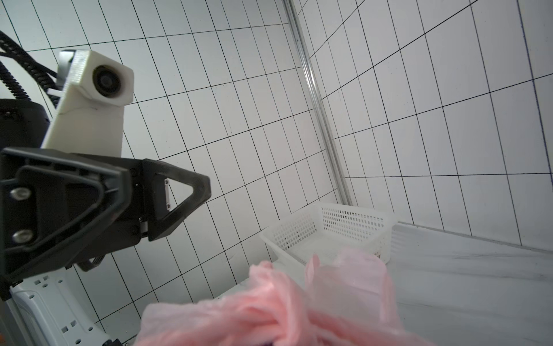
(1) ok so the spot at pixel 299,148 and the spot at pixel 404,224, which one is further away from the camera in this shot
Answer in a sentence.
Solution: I'd go with the spot at pixel 299,148.
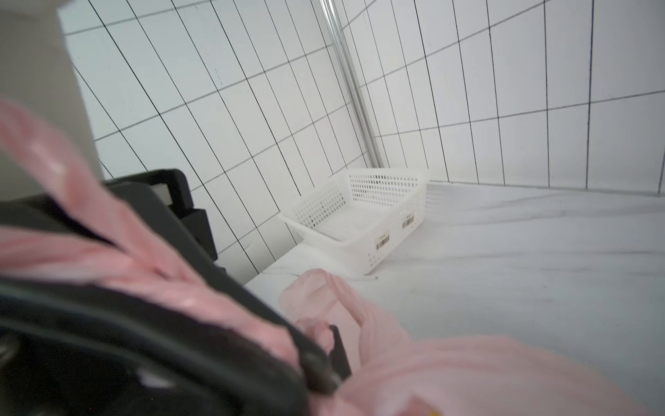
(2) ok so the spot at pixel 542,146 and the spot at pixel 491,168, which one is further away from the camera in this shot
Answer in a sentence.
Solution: I'd go with the spot at pixel 491,168.
